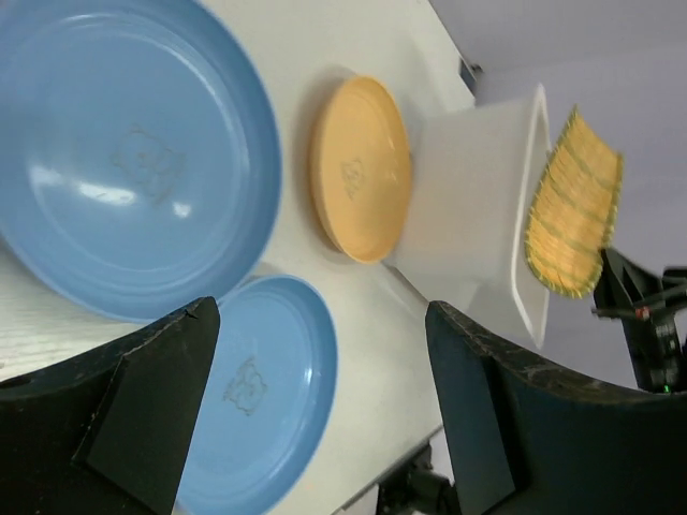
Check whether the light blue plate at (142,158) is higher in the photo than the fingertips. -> Yes.
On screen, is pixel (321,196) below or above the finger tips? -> Above.
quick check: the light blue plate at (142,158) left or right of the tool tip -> Left.
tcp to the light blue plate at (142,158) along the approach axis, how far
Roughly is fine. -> 5 inches.
